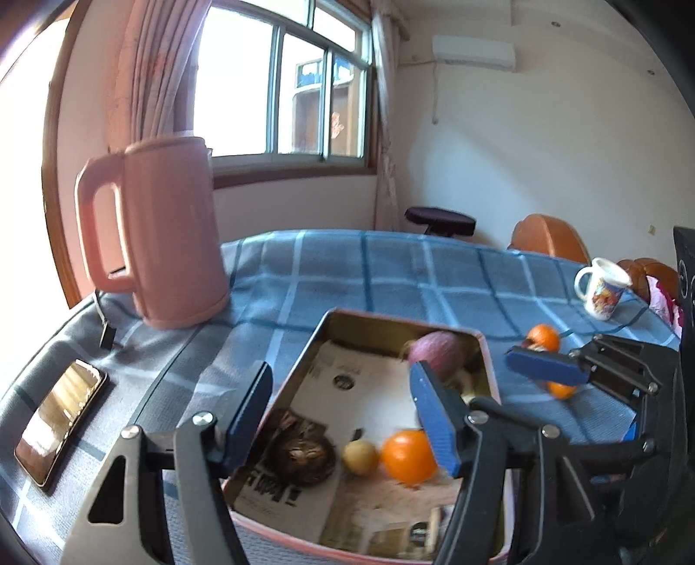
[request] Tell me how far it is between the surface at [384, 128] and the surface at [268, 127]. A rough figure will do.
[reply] roughly 4 feet
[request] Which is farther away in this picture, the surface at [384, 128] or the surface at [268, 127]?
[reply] the surface at [384, 128]
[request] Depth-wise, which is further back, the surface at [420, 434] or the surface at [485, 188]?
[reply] I'd go with the surface at [485, 188].
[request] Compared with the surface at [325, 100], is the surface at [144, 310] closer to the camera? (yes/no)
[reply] yes
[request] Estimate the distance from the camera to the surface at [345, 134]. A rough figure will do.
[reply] 6 feet or so.
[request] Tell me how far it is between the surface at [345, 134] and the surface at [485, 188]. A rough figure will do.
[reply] Around 4 feet, point to point.
